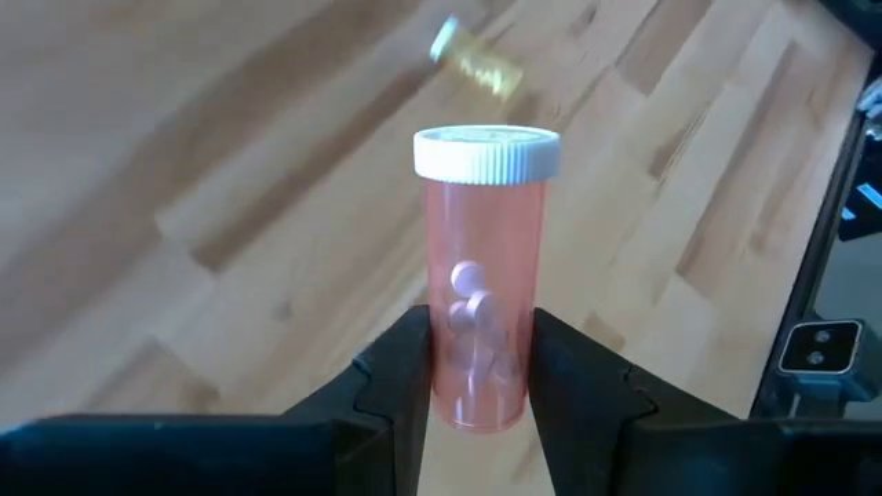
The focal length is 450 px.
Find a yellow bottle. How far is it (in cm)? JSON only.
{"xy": [460, 50], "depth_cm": 32.4}
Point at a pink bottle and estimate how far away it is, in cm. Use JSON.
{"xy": [485, 164], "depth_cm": 7.8}
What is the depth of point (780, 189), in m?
0.382
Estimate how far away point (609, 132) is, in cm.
34.3
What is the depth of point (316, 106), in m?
0.278
